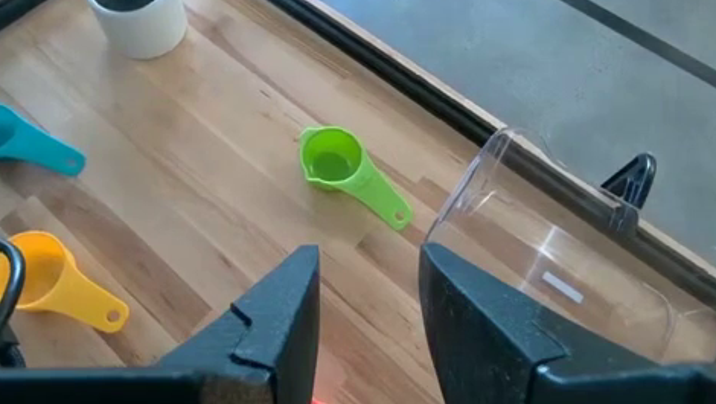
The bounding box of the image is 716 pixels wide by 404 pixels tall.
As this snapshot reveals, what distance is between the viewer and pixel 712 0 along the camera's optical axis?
1848mm

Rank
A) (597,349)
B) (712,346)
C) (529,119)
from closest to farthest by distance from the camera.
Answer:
(597,349)
(712,346)
(529,119)

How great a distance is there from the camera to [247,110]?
0.560 meters

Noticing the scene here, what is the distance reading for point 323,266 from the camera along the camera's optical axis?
0.496 meters

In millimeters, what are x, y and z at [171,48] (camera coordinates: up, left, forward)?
(188, 228, 584)

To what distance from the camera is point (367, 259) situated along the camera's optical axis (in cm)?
50.2

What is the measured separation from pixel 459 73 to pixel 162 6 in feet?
4.135

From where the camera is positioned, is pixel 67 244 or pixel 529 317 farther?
pixel 67 244

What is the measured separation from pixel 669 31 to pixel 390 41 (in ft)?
3.245

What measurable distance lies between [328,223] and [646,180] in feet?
1.043

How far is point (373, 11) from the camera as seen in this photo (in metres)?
1.742

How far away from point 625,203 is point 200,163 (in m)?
0.440

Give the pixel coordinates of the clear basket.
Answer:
(547, 255)

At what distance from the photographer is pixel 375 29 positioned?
5.594 ft

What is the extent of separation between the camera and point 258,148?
54.3 centimetres

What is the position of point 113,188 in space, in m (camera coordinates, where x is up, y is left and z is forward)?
(0.015, 0.261, 0.511)

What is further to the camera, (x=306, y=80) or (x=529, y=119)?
(x=529, y=119)

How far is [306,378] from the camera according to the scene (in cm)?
8.2
